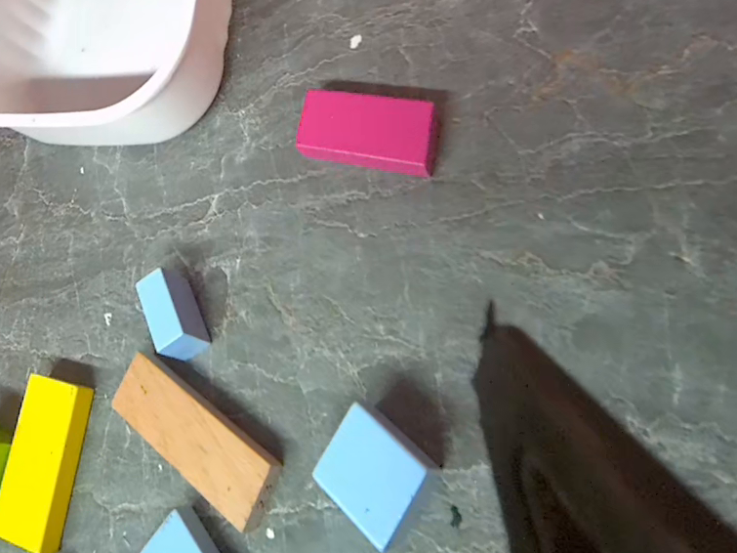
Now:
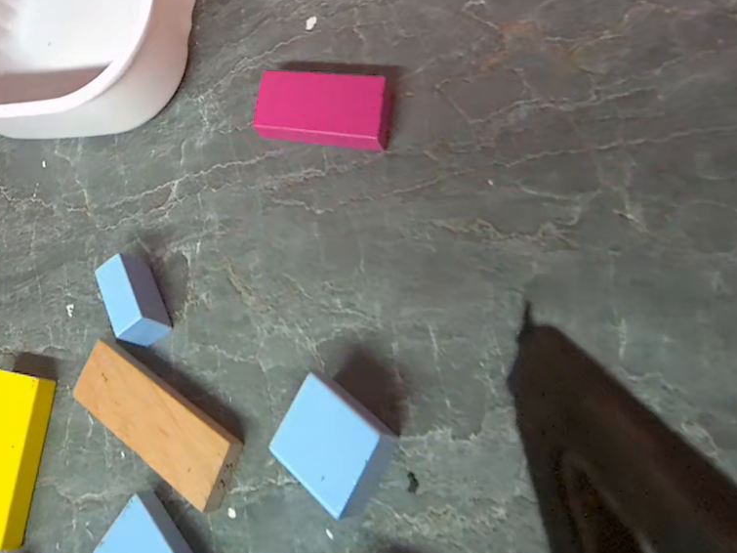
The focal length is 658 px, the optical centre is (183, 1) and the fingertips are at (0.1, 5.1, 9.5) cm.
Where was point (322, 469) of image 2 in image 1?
[366, 500]
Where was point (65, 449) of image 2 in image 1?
[103, 458]
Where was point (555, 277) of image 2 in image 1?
[607, 318]
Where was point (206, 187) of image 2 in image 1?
[246, 203]
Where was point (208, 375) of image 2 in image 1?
[247, 394]
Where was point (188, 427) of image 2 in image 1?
[228, 445]
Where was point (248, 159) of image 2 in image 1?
[289, 177]
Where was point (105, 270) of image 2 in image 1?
[146, 283]
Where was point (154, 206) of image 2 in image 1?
[193, 219]
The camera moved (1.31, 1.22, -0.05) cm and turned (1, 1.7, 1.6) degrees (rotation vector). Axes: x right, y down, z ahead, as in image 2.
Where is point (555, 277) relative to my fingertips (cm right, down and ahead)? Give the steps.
In image 1: (607, 318)
Lens distortion: small, but non-square pixels can throw off triangulation
Estimated depth ≈ 24.4 cm
Right of the camera ≈ 13.8 cm
Down from the camera ≈ 9.6 cm
Offset = (right, down, depth) − fingertips = (13.8, 9.6, 24.4) − (0.1, 5.1, 9.5) = (13.7, 4.5, 14.9) cm
Between the fingers? no
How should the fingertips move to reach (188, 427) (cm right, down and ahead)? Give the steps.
In image 1: (228, 445)
Lens distortion: small
Corrected for the turn = (228, 445) rotated by (-1, -1.7, -1.6) degrees = (222, 460)
Parallax in x = 222 − 188 = 34 px
Pixels from centre = 222 − 183 = 39 px
Depth = (focal length × move right − pixels from centre × move ahead) / parallax = (658 × 1.31 − 39 × (-0.05)) / 34 = (861.98 − (-1.95)) / 34 = 863.93 / 34 = 25.4 cm
Right of the camera ≈ 0.2 cm
Down from the camera ≈ 15.4 cm
Offset = (right, down, depth) − fingertips = (0.2, 15.4, 25.4) − (0.1, 5.1, 9.5) = (0.1, 10.3, 15.9) cm
Between the fingers? no
